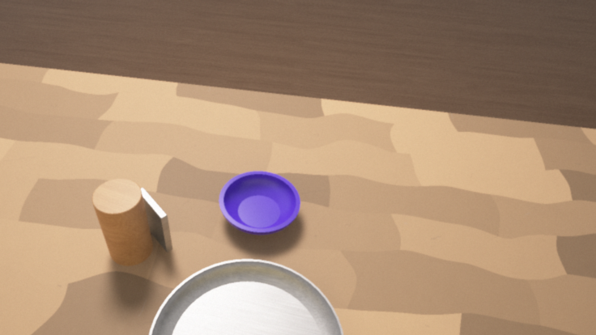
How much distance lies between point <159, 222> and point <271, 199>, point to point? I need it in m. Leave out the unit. 0.140
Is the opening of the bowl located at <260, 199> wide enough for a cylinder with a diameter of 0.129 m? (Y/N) N
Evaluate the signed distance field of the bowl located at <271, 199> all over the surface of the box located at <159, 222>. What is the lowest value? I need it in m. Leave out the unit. 0.060
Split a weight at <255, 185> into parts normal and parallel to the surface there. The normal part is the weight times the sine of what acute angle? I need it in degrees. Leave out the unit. 47
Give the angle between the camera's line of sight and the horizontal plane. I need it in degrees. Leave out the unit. 44
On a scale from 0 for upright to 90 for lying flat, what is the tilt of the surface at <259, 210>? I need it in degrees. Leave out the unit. 90
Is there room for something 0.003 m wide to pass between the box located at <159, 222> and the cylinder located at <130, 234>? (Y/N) Y
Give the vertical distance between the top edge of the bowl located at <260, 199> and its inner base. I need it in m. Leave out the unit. 0.019
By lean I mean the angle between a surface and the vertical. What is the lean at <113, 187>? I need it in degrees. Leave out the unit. 90
